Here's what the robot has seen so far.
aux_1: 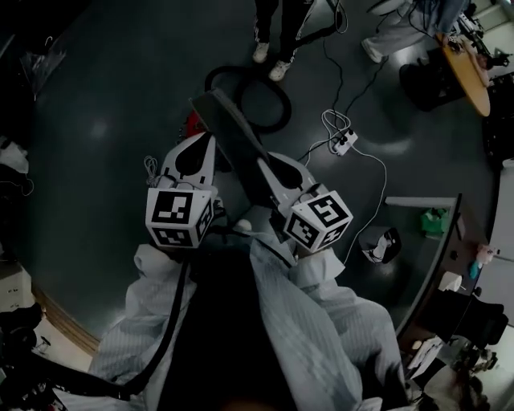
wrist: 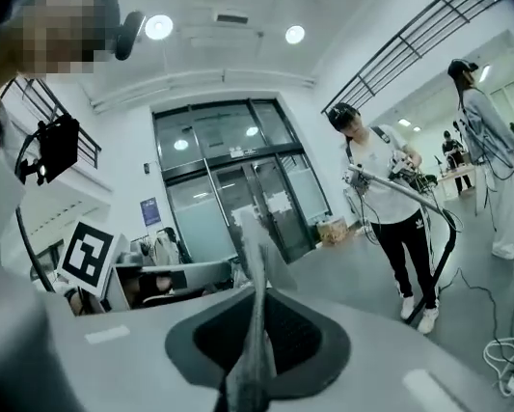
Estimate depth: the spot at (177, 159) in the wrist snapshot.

2.9 m

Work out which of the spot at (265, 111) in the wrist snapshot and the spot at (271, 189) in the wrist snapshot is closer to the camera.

The spot at (271, 189) in the wrist snapshot

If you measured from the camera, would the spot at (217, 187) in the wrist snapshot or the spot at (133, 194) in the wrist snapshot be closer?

The spot at (133, 194) in the wrist snapshot

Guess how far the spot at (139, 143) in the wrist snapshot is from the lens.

2.4 m

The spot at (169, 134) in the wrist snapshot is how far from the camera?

3.0 m

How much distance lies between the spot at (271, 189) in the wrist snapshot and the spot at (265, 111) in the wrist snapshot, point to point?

2.6 m

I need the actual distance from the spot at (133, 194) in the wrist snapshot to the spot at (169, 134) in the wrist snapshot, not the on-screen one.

1.7 m

